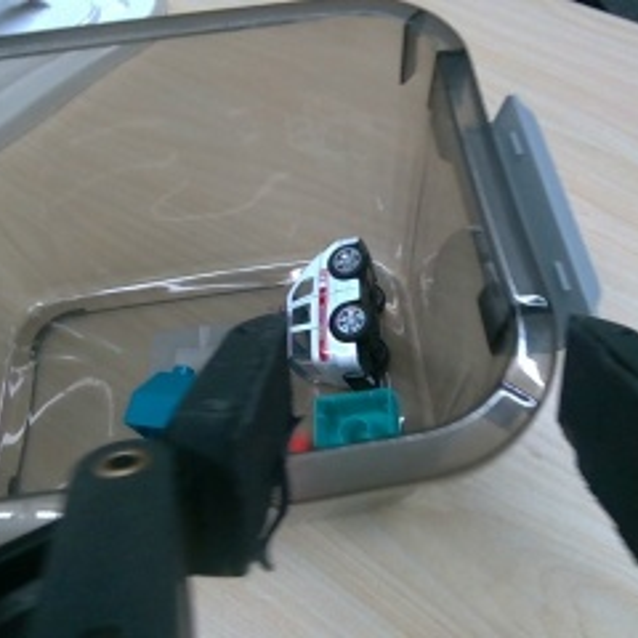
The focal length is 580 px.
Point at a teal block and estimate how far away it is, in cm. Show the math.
Location: (360, 416)
Edges: (314, 423), (401, 411)
Size in the image = sqrt((401 - 314)**2 + (423 - 411)**2) = 88 px
Actual size ~ 3.5 cm
Depth = focal length * actual size / size in the image = 580 * 3.5 / 88 = 23.1 cm
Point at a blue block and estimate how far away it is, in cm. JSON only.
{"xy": [158, 400], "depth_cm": 23.2}
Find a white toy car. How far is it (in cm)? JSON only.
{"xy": [336, 309], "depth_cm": 23.5}
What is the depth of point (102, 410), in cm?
26.7
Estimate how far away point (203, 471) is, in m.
0.074
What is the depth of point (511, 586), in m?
0.226
